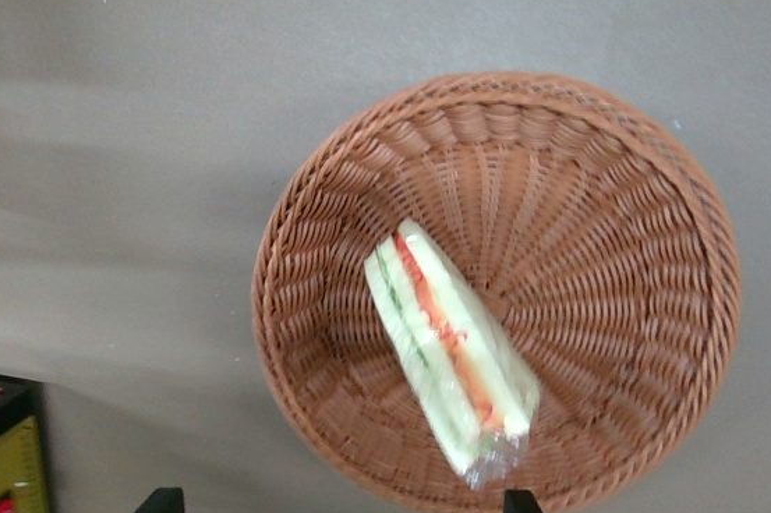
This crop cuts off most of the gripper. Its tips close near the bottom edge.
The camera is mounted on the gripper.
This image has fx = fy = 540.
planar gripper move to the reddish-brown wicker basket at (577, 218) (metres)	right by 0.133; up by 0.088
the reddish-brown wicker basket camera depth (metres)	0.340
